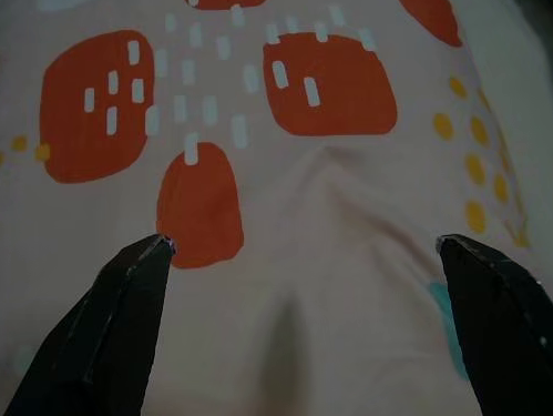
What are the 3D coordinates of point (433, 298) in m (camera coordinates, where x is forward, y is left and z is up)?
(0.203, -0.071, -0.041)

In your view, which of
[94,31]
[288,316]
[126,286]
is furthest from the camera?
[94,31]

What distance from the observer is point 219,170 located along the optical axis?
0.207 m

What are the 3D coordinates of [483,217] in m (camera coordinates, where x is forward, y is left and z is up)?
(0.219, -0.102, -0.005)

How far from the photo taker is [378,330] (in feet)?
0.644

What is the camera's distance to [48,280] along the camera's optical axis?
0.656 feet

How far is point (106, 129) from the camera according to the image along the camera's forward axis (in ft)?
0.734

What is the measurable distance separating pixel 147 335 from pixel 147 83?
0.171 m

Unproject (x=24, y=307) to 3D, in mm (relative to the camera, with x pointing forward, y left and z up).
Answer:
(197, 112, -45)

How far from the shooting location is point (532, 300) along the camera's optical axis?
0.077 metres

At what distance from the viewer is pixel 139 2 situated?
25.7cm

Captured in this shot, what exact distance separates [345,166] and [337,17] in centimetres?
10.0

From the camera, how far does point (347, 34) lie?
0.245m

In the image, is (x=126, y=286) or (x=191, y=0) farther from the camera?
(x=191, y=0)

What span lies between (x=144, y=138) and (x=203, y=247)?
65 mm

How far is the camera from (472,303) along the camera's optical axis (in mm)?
92

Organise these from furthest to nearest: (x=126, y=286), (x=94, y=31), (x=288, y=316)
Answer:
(x=94, y=31) → (x=288, y=316) → (x=126, y=286)

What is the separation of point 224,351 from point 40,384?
0.421ft

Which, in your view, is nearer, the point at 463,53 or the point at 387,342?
the point at 387,342

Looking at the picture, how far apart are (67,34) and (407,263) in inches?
8.91

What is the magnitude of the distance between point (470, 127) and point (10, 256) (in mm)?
241

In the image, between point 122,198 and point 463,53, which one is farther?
point 463,53

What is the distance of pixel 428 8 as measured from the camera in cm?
27.7
